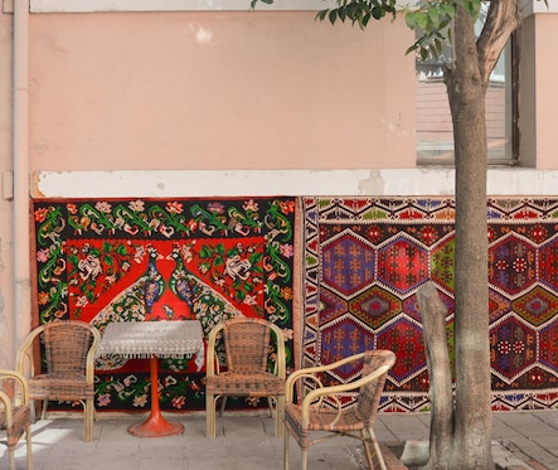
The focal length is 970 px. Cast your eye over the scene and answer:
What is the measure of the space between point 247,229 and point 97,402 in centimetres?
186

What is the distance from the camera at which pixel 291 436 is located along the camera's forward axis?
7339 mm

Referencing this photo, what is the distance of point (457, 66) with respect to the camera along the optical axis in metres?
6.33

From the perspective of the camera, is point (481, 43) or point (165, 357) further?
point (165, 357)

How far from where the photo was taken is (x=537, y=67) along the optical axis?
8.16 metres

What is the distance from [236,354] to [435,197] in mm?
2103

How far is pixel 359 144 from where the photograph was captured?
8.07 metres

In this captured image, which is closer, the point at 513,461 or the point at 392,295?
the point at 513,461

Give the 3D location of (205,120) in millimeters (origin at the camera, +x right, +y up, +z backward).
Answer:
(-605, 949, -8013)

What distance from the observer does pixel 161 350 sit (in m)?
7.03

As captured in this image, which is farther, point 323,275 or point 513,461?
point 323,275

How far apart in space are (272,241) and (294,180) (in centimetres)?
53

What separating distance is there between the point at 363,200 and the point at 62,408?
9.81ft

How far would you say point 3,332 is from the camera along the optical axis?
7.94 metres

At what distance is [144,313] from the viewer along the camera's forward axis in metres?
8.00

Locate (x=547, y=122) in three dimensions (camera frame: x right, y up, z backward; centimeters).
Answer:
(228, 95, -817)

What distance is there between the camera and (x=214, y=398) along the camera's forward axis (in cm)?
740

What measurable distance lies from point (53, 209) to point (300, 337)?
2274 millimetres

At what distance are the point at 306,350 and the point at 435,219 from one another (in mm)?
1529

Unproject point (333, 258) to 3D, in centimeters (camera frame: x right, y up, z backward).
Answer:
(45, -20, -801)

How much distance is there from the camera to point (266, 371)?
8000 millimetres
